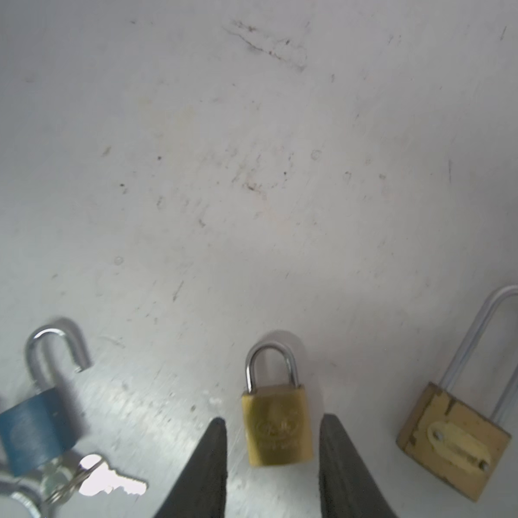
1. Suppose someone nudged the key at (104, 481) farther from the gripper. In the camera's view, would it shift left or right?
Left.
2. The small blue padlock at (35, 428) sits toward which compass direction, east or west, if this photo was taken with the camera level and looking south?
East.
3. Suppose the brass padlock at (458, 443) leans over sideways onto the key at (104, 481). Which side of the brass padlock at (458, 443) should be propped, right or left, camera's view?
Left.
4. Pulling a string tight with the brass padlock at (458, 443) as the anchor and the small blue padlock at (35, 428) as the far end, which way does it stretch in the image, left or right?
Left.
